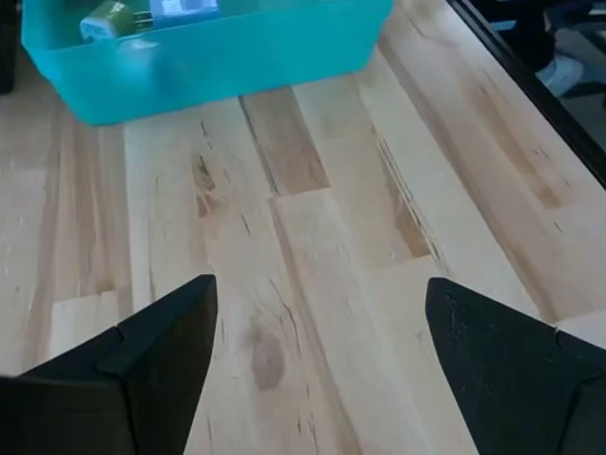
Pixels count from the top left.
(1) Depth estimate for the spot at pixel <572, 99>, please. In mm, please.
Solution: 1854 mm
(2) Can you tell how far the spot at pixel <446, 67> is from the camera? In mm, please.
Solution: 357 mm
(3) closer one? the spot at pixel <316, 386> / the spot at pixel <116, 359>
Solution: The spot at pixel <116, 359>
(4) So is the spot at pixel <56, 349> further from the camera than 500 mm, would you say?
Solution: No
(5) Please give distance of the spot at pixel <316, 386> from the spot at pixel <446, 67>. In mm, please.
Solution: 289 mm
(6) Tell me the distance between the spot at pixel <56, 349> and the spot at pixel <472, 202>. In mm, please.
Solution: 266 mm
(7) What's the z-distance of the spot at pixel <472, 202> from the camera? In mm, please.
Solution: 277 mm
